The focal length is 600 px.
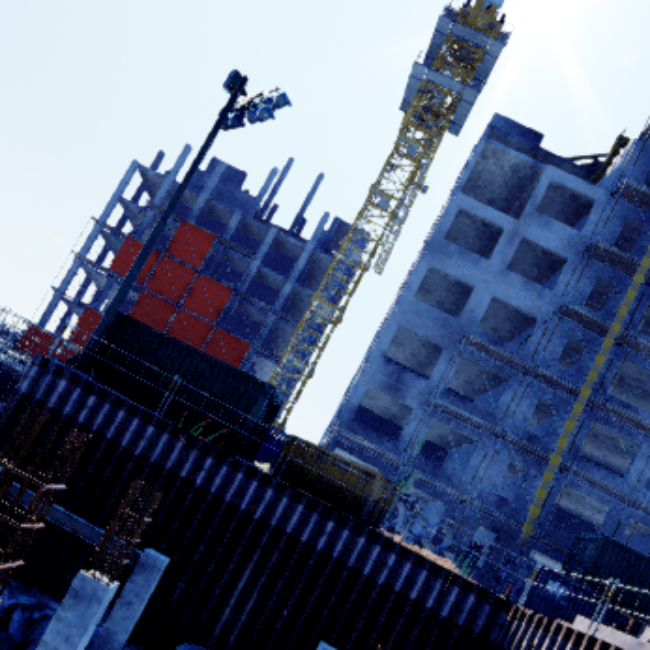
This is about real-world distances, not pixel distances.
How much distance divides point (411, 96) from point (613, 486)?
36800 mm

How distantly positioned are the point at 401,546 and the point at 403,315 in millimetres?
20174

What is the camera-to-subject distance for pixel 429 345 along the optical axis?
3761cm

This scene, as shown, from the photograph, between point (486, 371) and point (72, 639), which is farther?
point (486, 371)

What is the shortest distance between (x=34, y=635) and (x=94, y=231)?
53261mm

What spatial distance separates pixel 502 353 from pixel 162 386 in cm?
2074

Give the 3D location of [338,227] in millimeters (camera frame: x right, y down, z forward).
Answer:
(1153, -10743, 74322)

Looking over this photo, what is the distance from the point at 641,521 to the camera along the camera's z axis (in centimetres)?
3316

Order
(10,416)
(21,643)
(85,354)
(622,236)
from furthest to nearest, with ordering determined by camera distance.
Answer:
1. (622,236)
2. (85,354)
3. (10,416)
4. (21,643)

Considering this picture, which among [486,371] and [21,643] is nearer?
[21,643]

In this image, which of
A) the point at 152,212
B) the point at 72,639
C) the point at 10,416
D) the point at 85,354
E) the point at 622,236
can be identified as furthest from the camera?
the point at 152,212

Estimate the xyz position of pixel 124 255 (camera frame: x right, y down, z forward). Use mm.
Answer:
(-19677, -6363, 58781)

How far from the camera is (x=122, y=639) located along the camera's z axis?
1313 centimetres

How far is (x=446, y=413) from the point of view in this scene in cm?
3391

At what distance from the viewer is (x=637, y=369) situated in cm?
3727

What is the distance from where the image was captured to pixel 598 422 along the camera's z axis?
34673 millimetres

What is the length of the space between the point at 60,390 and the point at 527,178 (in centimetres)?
3256

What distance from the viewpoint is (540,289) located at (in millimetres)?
36753

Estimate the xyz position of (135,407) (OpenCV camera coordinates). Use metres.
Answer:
(-5.72, 2.52, 17.41)

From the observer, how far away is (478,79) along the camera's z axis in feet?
187

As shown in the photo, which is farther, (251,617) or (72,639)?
(251,617)

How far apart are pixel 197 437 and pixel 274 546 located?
3919 mm

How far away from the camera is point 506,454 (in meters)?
33.7
